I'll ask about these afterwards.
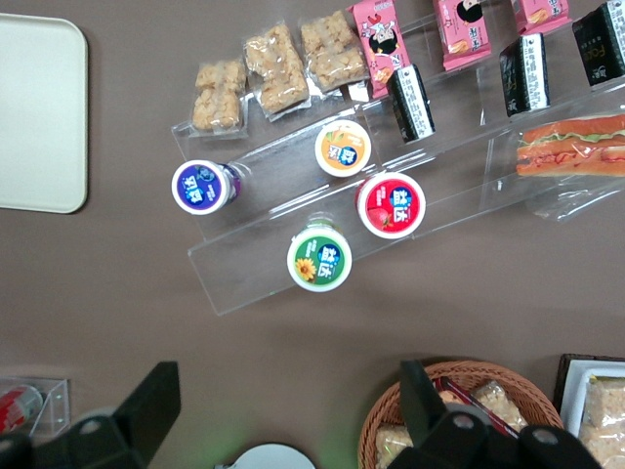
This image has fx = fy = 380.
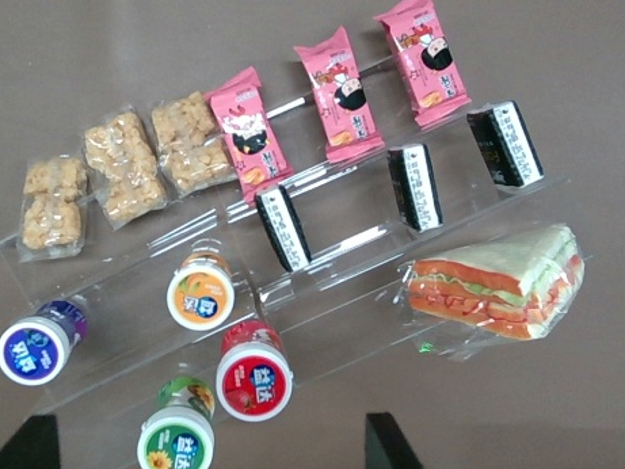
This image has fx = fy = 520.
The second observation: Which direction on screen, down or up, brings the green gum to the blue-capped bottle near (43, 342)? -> up
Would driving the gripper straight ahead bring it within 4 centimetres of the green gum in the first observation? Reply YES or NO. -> YES
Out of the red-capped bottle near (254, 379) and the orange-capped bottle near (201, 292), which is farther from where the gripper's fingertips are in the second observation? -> the orange-capped bottle
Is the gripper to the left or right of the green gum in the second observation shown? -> right
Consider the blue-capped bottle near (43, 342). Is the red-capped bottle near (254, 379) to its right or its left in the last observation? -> right
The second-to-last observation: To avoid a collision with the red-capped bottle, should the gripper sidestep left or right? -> left
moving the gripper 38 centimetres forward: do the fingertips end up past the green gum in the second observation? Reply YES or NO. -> YES
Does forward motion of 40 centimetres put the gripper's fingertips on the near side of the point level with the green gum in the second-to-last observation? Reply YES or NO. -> NO
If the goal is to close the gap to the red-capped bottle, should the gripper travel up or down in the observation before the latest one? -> up
